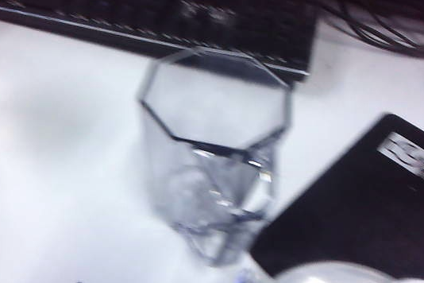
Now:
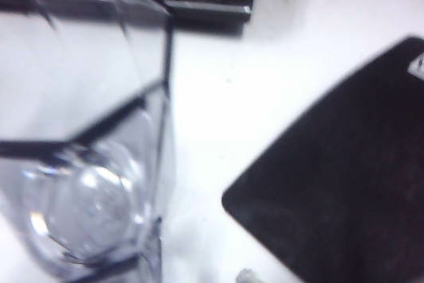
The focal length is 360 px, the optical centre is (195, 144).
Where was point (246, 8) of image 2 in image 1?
[303, 71]
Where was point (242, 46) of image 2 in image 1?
[294, 97]
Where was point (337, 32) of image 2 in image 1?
[365, 95]
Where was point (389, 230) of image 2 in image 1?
[396, 238]
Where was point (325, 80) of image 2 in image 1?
[356, 130]
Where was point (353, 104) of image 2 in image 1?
[375, 150]
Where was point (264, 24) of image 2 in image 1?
[310, 82]
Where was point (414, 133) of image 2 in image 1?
[418, 176]
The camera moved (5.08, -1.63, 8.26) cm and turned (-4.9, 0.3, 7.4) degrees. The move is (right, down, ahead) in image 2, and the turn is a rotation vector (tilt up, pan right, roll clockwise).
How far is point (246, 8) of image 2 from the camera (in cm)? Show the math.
In image 1: (303, 71)
Lens distortion: small
With the camera's turn undone = (303, 71) rotated by (4.9, -0.3, -7.4) degrees = (291, 25)
Disparity in x = 291 − 246 = 45 px
Pixels from centre = 291 − 195 = 96 px
Depth = (focal length × move right − pixels from centre × move ahead) / disparity = (360 × 5.08 − 96 × 8.26) / 45 = (1828.8 − 792.96) / 45 = 1035.84 / 45 = 23.0 cm
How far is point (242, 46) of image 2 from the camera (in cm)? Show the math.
In image 1: (294, 97)
Lens distortion: small
With the camera's turn undone = (294, 97) rotated by (4.9, -0.3, -7.4) degrees = (285, 53)
Disparity in x = 285 − 242 = 43 px
Pixels from centre = 285 − 195 = 90 px
Depth = (focal length × move right − pixels from centre × move ahead) / disparity = (360 × 5.08 − 90 × 8.26) / 43 = (1828.8 − 743.4) / 43 = 1085.4 / 43 = 25.2 cm
